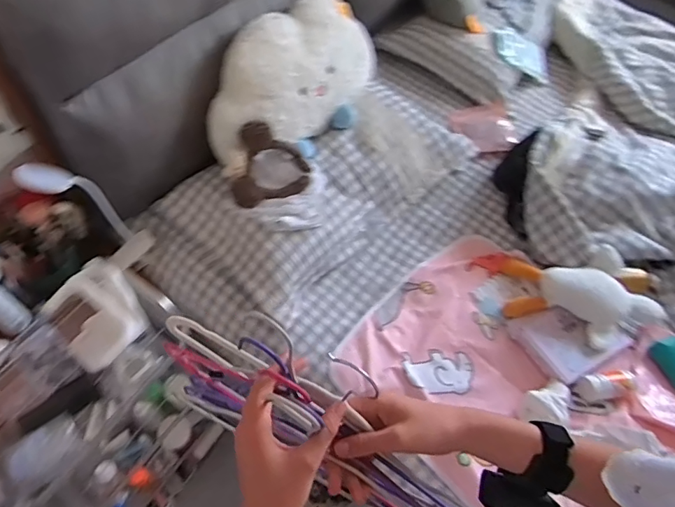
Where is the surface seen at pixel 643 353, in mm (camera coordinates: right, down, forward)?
(711, 233, 1188)

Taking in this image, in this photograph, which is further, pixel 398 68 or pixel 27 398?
pixel 398 68

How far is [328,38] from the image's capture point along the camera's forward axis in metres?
1.16

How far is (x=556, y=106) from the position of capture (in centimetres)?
156.3

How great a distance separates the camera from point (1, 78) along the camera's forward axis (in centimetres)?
79.3

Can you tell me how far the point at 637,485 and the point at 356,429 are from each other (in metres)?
0.22

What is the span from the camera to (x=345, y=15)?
4.101 ft

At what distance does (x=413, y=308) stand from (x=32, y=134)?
0.90 m

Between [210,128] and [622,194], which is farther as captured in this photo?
[622,194]

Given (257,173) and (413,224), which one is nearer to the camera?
(257,173)

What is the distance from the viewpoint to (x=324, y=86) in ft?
3.87

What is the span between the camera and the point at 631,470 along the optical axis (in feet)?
1.31

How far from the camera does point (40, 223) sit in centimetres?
98.5

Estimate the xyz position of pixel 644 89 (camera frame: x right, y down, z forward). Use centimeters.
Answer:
(99.6, -53.5, 165.9)

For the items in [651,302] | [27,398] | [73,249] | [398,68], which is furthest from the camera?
[398,68]

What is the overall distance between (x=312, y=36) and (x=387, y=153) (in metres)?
0.34

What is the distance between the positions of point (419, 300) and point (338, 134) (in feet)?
1.55

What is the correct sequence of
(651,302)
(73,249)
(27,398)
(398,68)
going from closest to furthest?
(27,398)
(73,249)
(651,302)
(398,68)

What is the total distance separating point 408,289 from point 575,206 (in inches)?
17.90

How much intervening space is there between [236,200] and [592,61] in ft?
4.34

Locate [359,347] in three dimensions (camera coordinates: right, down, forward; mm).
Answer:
(46, 210, 1078)

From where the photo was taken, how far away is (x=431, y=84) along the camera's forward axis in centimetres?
154.0

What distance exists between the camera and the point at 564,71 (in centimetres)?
169.5
